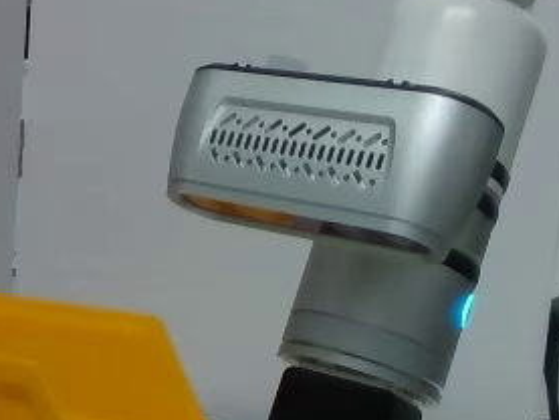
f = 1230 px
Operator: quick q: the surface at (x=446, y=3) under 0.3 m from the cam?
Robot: No.
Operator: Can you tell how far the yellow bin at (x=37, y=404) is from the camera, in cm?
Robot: Approximately 51 cm.
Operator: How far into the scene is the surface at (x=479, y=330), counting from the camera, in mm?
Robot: Approximately 879 mm.
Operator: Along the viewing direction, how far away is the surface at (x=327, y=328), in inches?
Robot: Approximately 15 in.
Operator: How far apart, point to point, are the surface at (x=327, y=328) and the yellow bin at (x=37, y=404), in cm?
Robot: Approximately 18 cm.
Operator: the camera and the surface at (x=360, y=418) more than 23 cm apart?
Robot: Yes.
